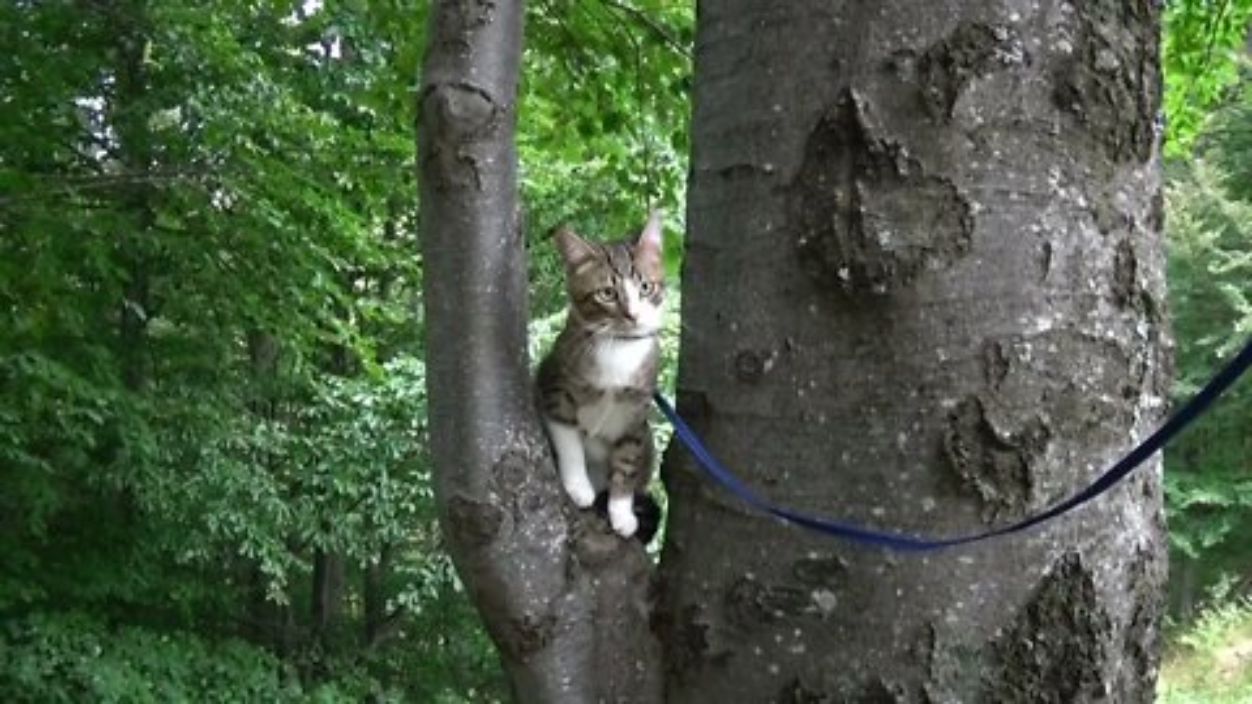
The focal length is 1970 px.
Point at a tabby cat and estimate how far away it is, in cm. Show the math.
Pixel: (606, 371)
Endpoints: (611, 243), (614, 528)
Size in pixels = √((614 - 611)² + (528 - 243)²) = 285 px
True size ≈ 28.0 cm
Distance = focal length × true size / size in pixels = 1970 × 28.0 / 285 = 193.5 cm
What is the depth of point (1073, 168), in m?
1.50
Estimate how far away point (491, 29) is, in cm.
158.7
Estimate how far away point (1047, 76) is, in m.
1.50
